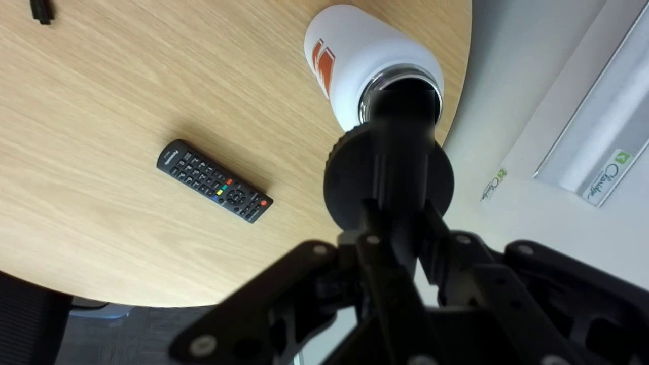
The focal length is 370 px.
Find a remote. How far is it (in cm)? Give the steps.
Location: (183, 162)
Opposite edges: (163, 149), (264, 212)
Size in the image = √((264 - 163)² + (212 - 149)²) = 119 px
Real size ≈ 15.6 cm
Distance = focal length × real size / size in the image = 370 × 15.6 / 119 = 48.5 cm
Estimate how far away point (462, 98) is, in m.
0.552
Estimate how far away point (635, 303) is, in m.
0.095
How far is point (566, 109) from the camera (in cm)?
36.8
